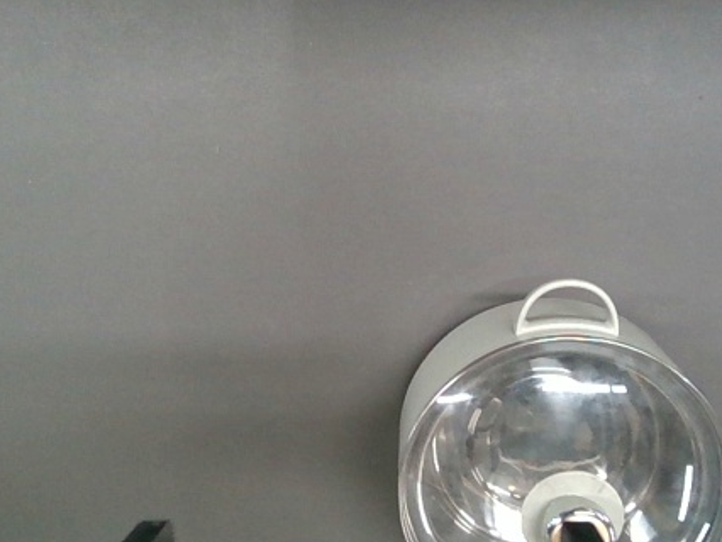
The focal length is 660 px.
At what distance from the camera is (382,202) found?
56.6cm

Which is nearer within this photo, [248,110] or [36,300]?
[248,110]

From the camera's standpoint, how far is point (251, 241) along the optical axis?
583mm

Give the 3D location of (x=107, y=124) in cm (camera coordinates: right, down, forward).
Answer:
(-21.6, -12.5, 58.1)

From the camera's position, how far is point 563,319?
45.7 cm

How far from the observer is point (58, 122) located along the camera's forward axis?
585 mm

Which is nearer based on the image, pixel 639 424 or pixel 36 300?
pixel 639 424

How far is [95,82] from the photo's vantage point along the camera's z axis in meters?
0.58

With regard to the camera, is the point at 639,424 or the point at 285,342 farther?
the point at 285,342

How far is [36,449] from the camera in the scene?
25.03 inches

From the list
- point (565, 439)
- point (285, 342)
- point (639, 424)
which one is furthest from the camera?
point (285, 342)

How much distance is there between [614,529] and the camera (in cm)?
39.5

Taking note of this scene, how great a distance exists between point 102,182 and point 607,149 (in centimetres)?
43.3

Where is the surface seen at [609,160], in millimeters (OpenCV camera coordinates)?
(207, -92, 541)

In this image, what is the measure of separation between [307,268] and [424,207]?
115 mm

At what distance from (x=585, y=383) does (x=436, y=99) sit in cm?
26.4

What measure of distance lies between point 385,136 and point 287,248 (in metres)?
0.13

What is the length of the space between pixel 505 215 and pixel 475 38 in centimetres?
14.6

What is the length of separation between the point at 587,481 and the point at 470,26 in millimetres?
363

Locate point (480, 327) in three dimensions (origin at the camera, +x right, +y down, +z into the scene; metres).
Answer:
(0.095, 0.045, 0.514)

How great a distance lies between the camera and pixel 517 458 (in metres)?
0.56

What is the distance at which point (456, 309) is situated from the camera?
57.4 cm

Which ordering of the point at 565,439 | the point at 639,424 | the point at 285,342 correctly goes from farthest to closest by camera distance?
the point at 285,342
the point at 565,439
the point at 639,424
